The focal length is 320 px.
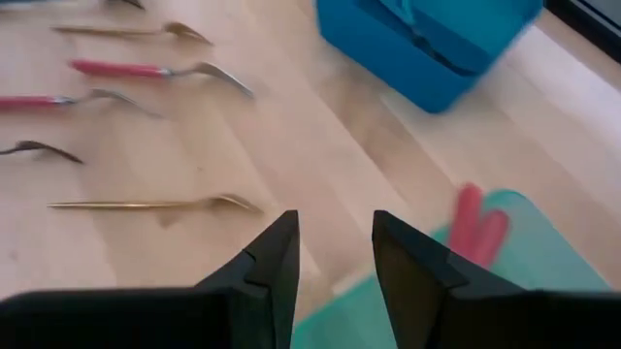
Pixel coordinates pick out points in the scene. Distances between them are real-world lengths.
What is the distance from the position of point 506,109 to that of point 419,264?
11.90 inches

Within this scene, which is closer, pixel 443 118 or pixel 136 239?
pixel 136 239

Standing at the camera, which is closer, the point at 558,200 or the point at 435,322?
the point at 435,322

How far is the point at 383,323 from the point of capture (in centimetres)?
23.8

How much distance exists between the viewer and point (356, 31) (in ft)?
0.974

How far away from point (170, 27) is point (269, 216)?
243 millimetres

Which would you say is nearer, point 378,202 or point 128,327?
point 128,327

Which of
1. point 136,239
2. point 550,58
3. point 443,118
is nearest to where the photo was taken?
point 136,239

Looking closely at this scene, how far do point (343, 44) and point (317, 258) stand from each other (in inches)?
8.55

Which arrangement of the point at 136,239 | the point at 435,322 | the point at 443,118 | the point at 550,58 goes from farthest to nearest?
the point at 550,58 → the point at 443,118 → the point at 136,239 → the point at 435,322

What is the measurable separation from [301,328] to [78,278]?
185 millimetres

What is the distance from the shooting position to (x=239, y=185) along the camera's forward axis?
283mm

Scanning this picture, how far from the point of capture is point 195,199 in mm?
278

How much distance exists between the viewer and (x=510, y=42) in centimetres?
25.7

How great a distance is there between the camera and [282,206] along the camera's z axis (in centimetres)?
27.5

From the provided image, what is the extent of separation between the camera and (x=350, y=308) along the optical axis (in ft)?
0.796

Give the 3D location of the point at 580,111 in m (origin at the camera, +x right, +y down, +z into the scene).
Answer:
(0.267, -0.061, 0.307)

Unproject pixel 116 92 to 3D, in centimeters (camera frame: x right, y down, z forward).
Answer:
(-19.7, -8.4, 32.1)

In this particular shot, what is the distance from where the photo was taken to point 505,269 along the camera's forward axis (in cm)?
25.3

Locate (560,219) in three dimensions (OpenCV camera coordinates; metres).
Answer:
(0.215, 0.039, 0.268)

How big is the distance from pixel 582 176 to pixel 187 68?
15.58 inches

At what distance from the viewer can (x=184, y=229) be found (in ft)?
0.879

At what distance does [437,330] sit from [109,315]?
63 millimetres
